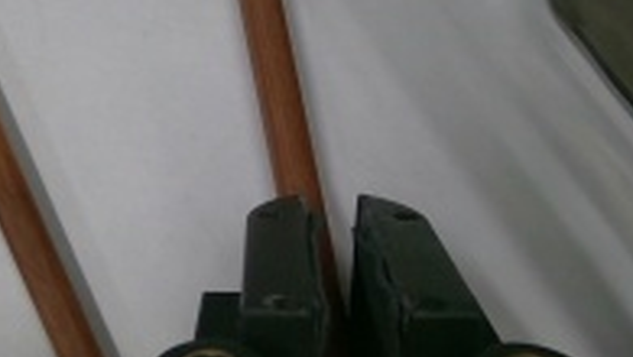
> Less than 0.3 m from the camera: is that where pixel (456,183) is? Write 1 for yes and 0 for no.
1
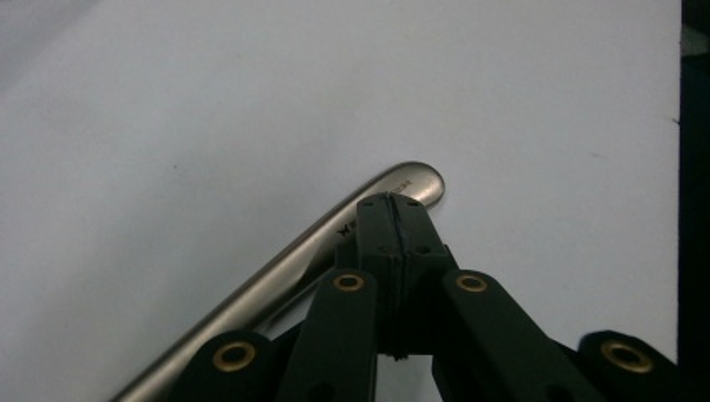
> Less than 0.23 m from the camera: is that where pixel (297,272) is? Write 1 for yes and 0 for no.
1
